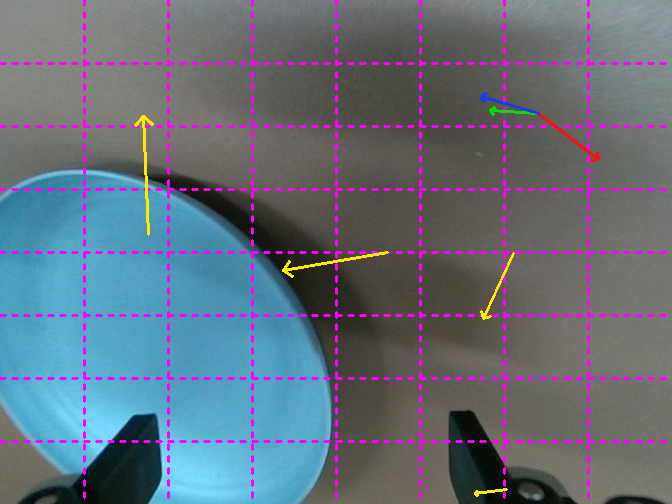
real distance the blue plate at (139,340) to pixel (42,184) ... 3.6 inches
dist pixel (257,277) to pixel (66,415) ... 6.5 inches
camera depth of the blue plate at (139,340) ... 10.3 inches
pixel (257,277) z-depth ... 8.8 inches
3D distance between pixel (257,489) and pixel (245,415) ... 1.6 inches
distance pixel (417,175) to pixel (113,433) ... 9.3 inches
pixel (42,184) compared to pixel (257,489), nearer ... pixel (42,184)
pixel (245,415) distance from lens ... 10.1 inches
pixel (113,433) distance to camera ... 11.5 inches
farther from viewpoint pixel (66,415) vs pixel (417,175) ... pixel (66,415)
